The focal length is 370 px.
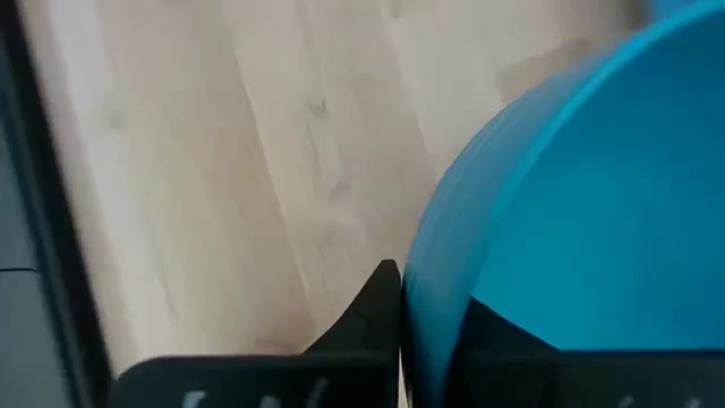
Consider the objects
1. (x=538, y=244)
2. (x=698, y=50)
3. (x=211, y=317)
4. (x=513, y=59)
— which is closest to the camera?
(x=698, y=50)

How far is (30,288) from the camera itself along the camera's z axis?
26.0cm

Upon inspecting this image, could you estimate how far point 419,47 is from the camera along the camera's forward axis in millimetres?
203

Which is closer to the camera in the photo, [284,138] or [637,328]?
[637,328]

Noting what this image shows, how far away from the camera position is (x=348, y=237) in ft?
0.706

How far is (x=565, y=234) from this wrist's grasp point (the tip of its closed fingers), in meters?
0.063

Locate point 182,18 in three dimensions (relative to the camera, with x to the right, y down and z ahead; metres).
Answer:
(-0.123, -0.127, 0.244)

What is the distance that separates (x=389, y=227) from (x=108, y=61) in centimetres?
23.6

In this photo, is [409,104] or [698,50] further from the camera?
[409,104]

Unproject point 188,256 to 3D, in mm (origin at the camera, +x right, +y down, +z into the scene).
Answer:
(-118, 33, 244)

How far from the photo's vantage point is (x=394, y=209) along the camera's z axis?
20.8cm

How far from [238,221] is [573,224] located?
18.7 cm

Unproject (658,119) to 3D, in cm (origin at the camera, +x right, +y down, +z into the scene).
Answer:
(9.2, -2.8, 11.4)

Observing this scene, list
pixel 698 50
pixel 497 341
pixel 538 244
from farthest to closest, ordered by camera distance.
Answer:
pixel 538 244 → pixel 698 50 → pixel 497 341

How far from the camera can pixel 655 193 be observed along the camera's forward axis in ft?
0.411

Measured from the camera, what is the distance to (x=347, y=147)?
0.215 metres

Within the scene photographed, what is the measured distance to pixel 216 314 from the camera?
0.785ft

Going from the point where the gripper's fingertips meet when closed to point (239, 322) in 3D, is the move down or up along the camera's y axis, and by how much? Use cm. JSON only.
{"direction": "down", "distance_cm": 5.5}

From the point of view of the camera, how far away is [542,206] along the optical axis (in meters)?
0.122

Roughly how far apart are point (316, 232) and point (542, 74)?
15.0cm

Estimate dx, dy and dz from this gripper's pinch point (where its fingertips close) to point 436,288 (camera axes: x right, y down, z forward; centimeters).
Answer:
(0.4, -0.3, -3.7)

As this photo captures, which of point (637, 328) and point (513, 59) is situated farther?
point (513, 59)

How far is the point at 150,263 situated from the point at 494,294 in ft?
0.760

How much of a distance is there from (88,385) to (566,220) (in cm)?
31.9

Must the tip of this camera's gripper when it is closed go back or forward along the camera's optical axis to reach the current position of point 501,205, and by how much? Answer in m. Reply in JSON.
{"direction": "back", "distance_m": 0.047}

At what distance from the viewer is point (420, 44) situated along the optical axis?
20.3cm

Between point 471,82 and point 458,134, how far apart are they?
0.093ft
